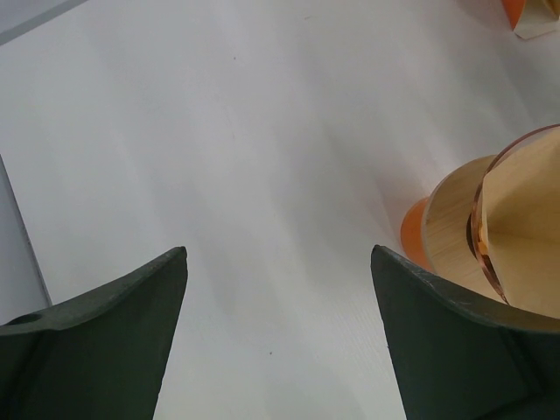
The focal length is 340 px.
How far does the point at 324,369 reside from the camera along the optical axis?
38.4 centimetres

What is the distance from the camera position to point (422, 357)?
9.6cm

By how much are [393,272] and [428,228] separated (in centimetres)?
15.1

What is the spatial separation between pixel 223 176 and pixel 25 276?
0.921 ft

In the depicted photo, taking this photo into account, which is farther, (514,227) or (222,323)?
(222,323)

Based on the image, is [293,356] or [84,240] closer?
[293,356]

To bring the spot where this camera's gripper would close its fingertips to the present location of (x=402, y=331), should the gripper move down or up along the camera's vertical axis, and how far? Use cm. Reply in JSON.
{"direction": "down", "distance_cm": 2.1}

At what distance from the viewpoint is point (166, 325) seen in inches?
4.81

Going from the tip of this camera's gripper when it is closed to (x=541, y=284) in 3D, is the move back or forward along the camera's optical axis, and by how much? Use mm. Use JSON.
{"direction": "forward", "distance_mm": 38}

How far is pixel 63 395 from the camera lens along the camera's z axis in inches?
2.66

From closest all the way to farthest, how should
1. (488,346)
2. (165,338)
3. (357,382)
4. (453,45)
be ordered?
(488,346), (165,338), (357,382), (453,45)

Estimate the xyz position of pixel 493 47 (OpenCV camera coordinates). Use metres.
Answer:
(0.251, -0.197, 0.405)

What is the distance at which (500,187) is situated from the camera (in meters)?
0.21

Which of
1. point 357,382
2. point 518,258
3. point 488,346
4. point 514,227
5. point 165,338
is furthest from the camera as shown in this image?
point 357,382

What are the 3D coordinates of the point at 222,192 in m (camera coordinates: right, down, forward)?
(-0.073, -0.024, 0.416)

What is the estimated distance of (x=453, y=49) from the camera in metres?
0.41

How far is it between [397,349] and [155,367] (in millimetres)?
81

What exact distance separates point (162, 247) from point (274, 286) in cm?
14.5

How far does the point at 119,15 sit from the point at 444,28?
42.3cm

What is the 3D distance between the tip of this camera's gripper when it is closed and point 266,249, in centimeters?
25.6

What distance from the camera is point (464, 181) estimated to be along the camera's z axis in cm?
25.4

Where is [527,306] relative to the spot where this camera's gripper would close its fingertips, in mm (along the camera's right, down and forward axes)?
(127, 30, 23)

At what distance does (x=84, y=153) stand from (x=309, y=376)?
1.290ft

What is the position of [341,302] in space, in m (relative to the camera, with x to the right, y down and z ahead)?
(0.067, 0.102, 0.389)

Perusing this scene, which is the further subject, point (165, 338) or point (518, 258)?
point (518, 258)

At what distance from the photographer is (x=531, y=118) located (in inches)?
15.40

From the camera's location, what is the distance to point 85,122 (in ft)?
1.46
